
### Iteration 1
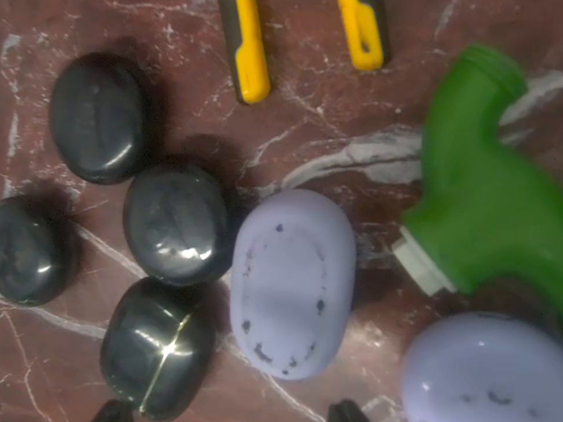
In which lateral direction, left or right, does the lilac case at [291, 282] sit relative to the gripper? right
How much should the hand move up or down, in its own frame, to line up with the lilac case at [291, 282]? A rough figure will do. up: 1cm

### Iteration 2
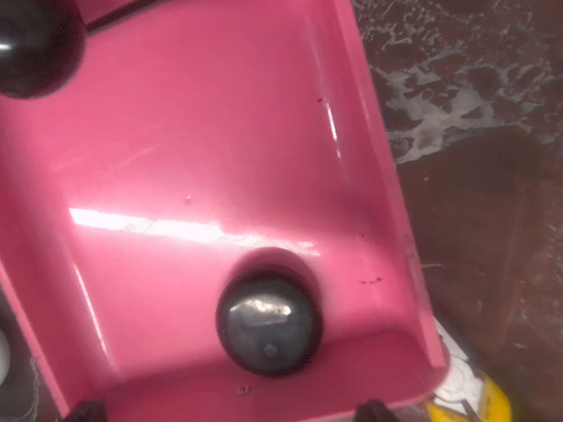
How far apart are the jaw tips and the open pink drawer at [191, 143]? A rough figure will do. 11cm

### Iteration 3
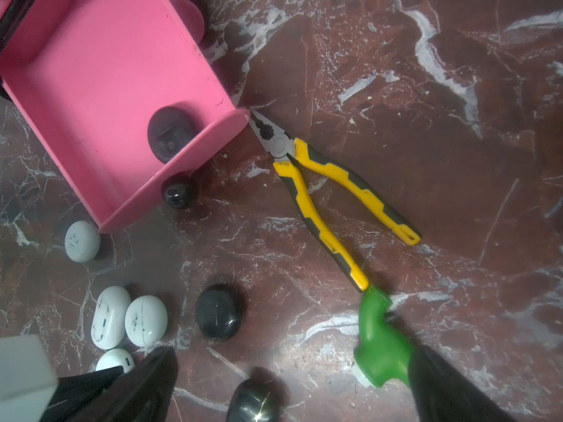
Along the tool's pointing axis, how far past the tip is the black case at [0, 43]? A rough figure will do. 17cm
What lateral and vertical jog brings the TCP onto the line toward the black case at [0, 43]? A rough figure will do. left: 24cm, up: 12cm
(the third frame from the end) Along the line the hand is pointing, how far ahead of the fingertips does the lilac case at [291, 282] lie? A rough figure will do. 4cm
